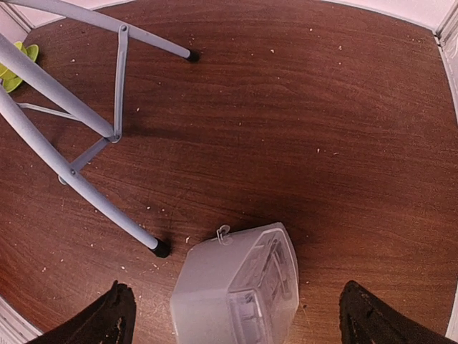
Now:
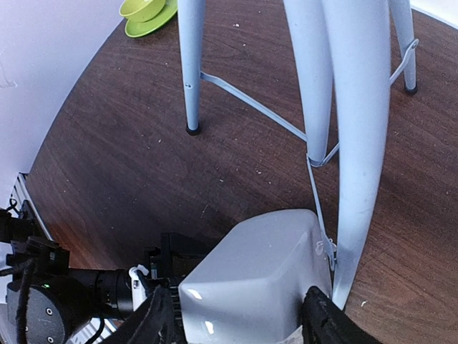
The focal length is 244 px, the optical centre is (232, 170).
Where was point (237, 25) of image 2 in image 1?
[73, 60]
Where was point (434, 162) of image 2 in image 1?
[221, 104]
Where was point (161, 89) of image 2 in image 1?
hidden
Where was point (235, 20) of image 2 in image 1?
[72, 56]
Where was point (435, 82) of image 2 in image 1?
[221, 43]
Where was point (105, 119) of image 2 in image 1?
out of view
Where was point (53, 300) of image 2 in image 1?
moved
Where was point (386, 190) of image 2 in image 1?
[179, 141]
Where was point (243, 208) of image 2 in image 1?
hidden
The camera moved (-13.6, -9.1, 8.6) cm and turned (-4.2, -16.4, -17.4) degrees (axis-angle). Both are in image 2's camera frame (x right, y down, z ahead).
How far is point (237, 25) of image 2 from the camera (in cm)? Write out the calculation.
In image 1: (73, 60)
Lens distortion: too large to triangulate
Depth by eye ≈ 37.1 cm
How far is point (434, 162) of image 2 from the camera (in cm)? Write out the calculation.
In image 1: (221, 104)
Lens distortion: too large to triangulate
Depth by eye ≈ 22.3 cm
